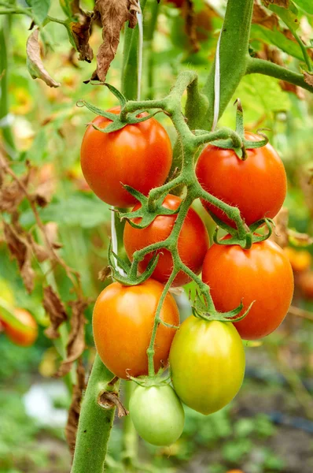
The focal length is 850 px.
Measured across, the ripe red tomato at pixel 251,284 comes to 64 millimeters.
In reality, the green tomato at pixel 207,363 is 45 millimeters wide.
From the lens, the curled dry leaf at pixel 75,407 is about 730 millimeters away.
